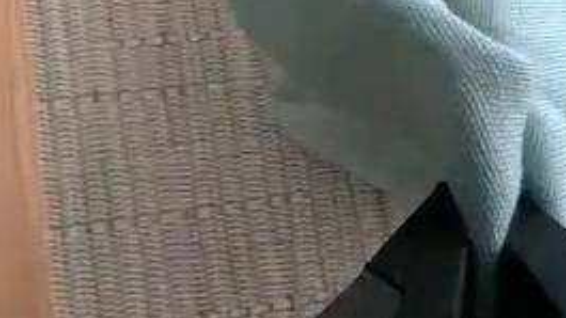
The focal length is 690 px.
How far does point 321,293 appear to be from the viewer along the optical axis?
5.48 inches

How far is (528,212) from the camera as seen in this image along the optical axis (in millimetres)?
88

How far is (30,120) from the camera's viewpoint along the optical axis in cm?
14.4

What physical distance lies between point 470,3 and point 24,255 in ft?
0.306

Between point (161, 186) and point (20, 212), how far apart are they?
0.99 inches

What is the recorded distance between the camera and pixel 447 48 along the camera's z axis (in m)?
0.096

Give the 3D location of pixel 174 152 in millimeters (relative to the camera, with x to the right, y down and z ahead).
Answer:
(-20, -2, 143)

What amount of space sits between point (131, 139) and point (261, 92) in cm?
2.6

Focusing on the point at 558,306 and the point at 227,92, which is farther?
the point at 227,92

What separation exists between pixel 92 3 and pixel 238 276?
0.062 meters

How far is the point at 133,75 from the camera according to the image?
145 millimetres

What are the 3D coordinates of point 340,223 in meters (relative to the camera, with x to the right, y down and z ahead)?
(0.012, 0.013, 0.141)

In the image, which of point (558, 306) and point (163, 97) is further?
point (163, 97)

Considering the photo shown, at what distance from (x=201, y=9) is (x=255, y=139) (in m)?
0.029

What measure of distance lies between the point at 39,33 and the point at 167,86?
0.027m

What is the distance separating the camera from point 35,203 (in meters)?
0.142

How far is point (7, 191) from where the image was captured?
14.2 cm

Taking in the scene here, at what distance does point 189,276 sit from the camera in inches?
5.51

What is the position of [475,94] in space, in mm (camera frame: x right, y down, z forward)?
(27, -9, 93)

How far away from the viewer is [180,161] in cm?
14.3
